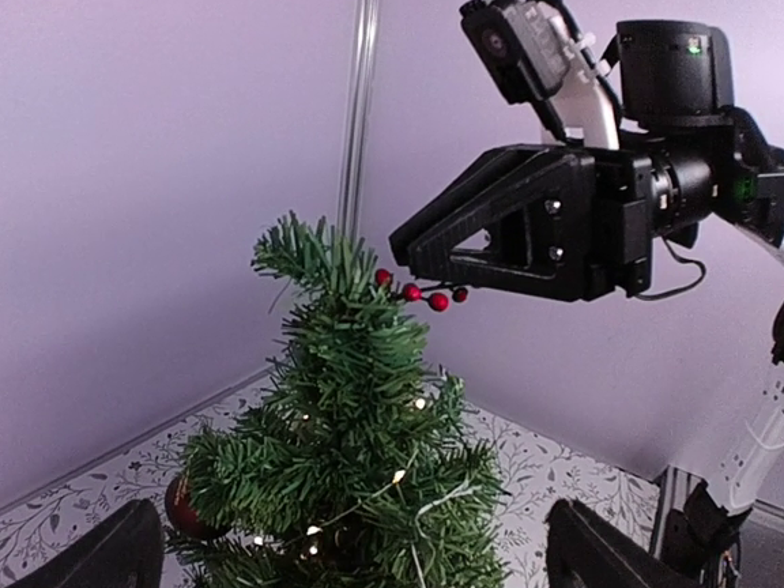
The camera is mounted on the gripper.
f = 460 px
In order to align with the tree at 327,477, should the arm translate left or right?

left

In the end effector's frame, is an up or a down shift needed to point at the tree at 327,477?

down

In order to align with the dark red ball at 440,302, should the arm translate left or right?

right

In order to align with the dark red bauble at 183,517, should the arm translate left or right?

left

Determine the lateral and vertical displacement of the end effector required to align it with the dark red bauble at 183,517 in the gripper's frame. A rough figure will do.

left 4 inches; down 5 inches

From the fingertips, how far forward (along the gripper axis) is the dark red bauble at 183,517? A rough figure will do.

4 inches

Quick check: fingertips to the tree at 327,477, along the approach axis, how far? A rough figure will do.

4 inches

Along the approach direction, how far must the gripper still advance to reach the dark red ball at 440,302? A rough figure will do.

5 inches

